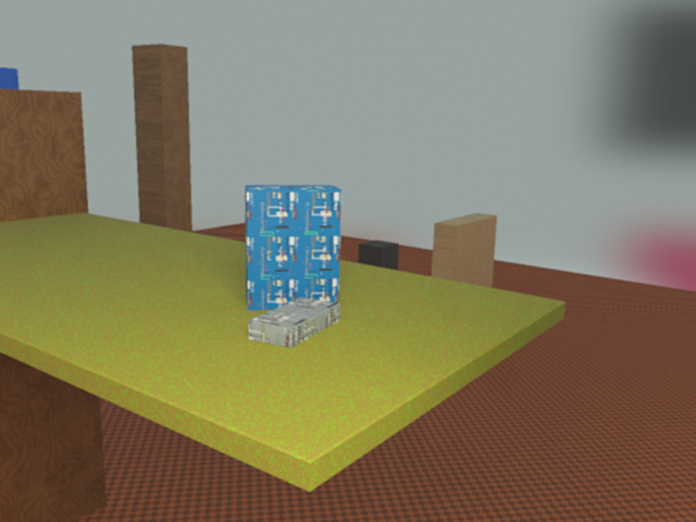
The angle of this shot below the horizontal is 13°.
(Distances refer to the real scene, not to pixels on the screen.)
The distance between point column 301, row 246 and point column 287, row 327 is 18 centimetres.
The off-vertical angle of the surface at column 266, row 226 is 0°.
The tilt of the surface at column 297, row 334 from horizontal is 90°.
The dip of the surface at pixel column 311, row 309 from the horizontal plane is 0°.
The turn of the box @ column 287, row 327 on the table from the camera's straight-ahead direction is 27°.
